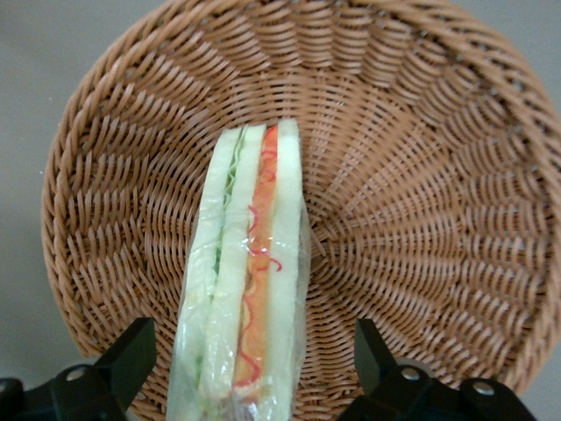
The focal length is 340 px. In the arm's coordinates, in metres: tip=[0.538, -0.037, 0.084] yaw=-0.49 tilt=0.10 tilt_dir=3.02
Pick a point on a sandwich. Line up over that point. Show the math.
Sandwich: pixel (248, 281)
Spot straight below the gripper: (257, 324)
Gap right in the picture ≈ -0.001 m
Gap up in the picture ≈ 0.028 m
Picture right, in the arm's axes = (cos(yaw), sin(yaw)) = (cos(-0.49), sin(-0.49)) = (0.882, -0.471)
Picture up, in the arm's axes = (-sin(yaw), cos(yaw)) = (0.471, 0.882)
Move = gap right × picture right + gap up × picture up = -0.001 × (0.882, -0.471) + 0.028 × (0.471, 0.882) = (0.012, 0.025) m
New position = tip + move = (0.538, -0.037) + (0.012, 0.025) = (0.550, -0.012) m
Length of the move = √(0.012² + 0.025²) = 0.028 m
Lined up to begin with (within 0.02 m)? 0.028 ≥ 0.02, so no
